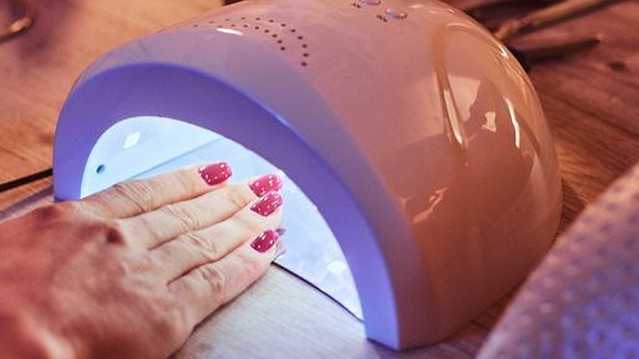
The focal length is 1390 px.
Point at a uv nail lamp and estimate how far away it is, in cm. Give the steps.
Position in the image: (341, 143)
Edge pixels: (91, 65), (558, 215)
Size in pixels = √((558 − 91)² + (215 − 65)²) = 490 px
Actual size ≈ 21.0 cm
Depth = focal length × actual size / size in pixels = 1390 × 21.0 / 490 = 59.6 cm
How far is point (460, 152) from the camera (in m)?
0.584
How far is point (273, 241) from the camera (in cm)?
65.2
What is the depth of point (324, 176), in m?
0.567
